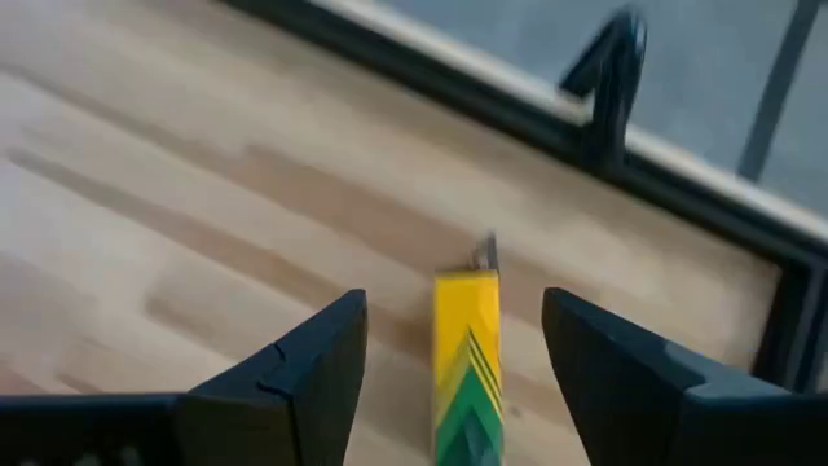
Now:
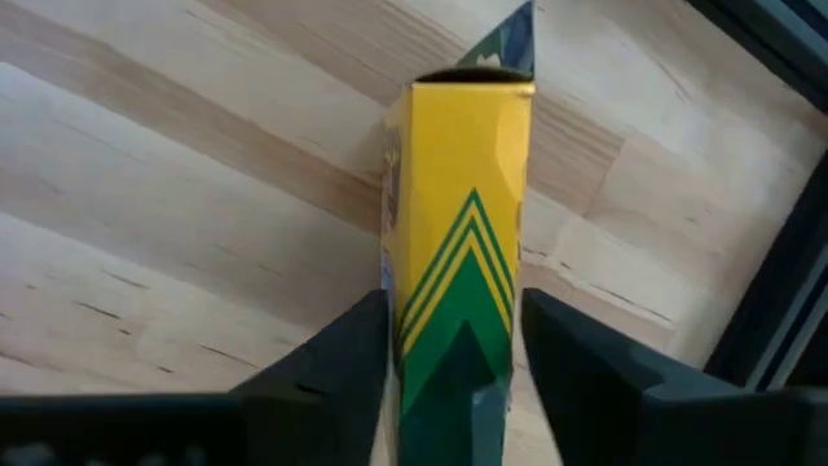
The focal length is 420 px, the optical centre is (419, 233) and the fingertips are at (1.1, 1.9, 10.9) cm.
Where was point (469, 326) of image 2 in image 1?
[473, 408]
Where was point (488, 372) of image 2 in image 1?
[486, 435]
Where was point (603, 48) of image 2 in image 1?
[574, 234]
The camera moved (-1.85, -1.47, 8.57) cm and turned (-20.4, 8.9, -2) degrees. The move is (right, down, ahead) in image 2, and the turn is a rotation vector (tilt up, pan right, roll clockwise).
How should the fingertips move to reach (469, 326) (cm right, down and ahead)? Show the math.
Same point in image 1: (473, 408)
Lens distortion: small
With the camera's turn undone = (473, 408) rotated by (20.4, -8.9, 2) degrees = (402, 249)
Parallax in y = 249 - 326 = -77 px
Pixels from centre = 249 - 233 = 16 px
Depth = (focal length * move down - pixels from centre * move ahead) / parallax = (420 * (-1.47) - 16 * 8.57) / (-77) = (-617.4 - 137.12) / (-77) = -754.52 / (-77) = 9.8 cm
Right of the camera = (x - centre x) * depth / focal length = (469 - 419) * 9.8 / 420 = 1.2 cm
Down from the camera = (y - centre y) * depth / focal length = (326 - 233) * 9.8 / 420 = 2.2 cm
From the fingertips = (right, down, depth) - fingertips = (1.2, 2.2, 9.8) - (1.1, 1.9, 10.9) = (0.1, 0.3, -1.1) cm
Between the fingers? yes
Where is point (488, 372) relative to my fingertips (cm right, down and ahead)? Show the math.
Same point in image 1: (486, 435)
Lens distortion: small
With the camera's turn undone = (486, 435) rotated by (20.4, -8.9, 2) degrees = (413, 271)
Parallax in y = 271 - 372 = -101 px
Pixels from centre = 271 - 233 = 38 px
Depth = (focal length * move down - pixels from centre * move ahead) / parallax = (420 * (-1.47) - 38 * 8.57) / (-101) = (-617.4 - 325.66) / (-101) = -943.06 / (-101) = 9.3 cm
Right of the camera = (x - centre x) * depth / focal length = (488 - 419) * 9.3 / 420 = 1.5 cm
Down from the camera = (y - centre y) * depth / focal length = (372 - 233) * 9.3 / 420 = 3.1 cm
From the fingertips = (right, down, depth) - fingertips = (1.5, 3.1, 9.3) - (1.1, 1.9, 10.9) = (0.4, 1.2, -1.6) cm
Between the fingers? yes
